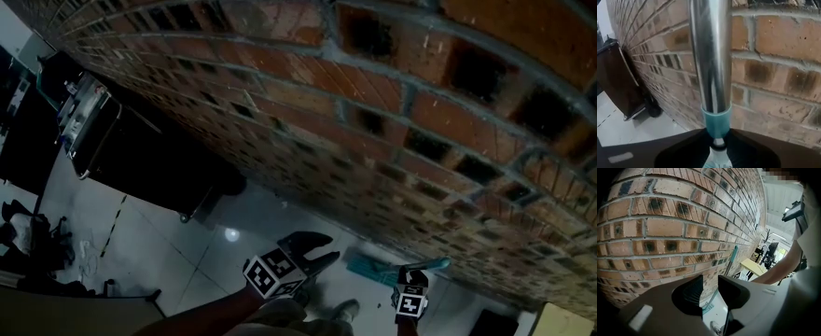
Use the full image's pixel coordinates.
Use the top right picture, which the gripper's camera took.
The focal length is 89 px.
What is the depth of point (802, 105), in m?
0.12
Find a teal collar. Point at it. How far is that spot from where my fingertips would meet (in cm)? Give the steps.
Where the fingertips would meet: at (714, 127), depth ≈ 10.7 cm
Teal collar: at (716, 122), depth ≈ 8.2 cm
Forward = object depth − fingertip depth = 8.2 − 10.7 = -2.5 cm
Right of the fingertips ≈ 0.4 cm
Down from the fingertips ≈ -1.8 cm
Straight-line distance = √(forward² + right² + down²) = √((-2.5)² + 0.4² + (-1.8)²) = 3.1 cm
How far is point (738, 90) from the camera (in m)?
0.18
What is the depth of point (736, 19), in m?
0.10
